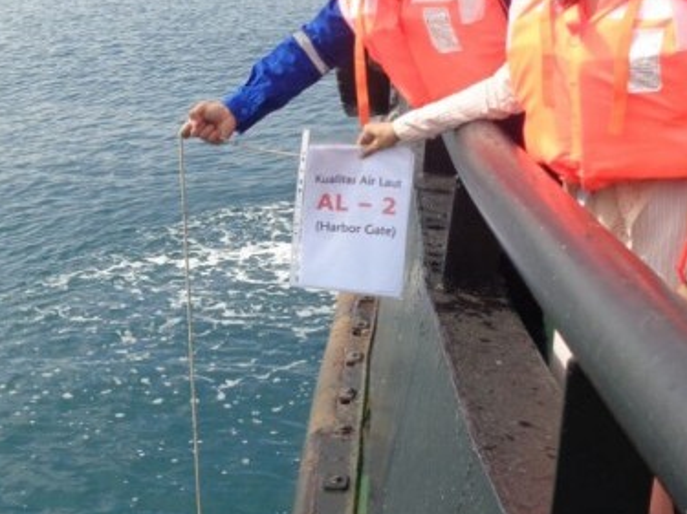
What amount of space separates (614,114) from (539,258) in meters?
0.89

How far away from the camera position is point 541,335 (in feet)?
11.6

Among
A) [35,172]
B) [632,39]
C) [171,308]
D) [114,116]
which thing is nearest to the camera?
[632,39]

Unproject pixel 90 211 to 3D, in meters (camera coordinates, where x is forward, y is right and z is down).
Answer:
(15.32, -3.77, -0.68)

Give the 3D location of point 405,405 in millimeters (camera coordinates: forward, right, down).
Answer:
(3531, 204, 495)

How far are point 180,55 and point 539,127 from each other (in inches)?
1111

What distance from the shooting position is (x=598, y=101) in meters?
2.57

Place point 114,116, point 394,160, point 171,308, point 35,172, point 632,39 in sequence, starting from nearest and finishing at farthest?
point 632,39, point 394,160, point 171,308, point 35,172, point 114,116

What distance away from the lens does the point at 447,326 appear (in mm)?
2838

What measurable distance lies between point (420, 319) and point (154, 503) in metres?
5.47

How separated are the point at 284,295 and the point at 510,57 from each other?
9.33 metres

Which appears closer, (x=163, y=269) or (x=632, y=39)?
(x=632, y=39)

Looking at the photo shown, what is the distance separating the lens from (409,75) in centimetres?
354

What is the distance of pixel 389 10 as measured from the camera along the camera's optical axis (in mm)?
3479

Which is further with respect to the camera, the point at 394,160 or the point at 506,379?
the point at 394,160

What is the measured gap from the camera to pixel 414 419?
10.5 feet

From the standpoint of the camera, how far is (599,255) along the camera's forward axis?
5.34 feet

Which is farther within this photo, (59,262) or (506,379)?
(59,262)

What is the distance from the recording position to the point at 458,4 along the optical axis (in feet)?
10.8

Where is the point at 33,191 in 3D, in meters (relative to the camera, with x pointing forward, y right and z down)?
(16.38, -4.96, -1.06)

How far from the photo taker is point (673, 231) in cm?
265

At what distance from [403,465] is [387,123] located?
1.06 m

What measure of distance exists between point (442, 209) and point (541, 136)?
107cm
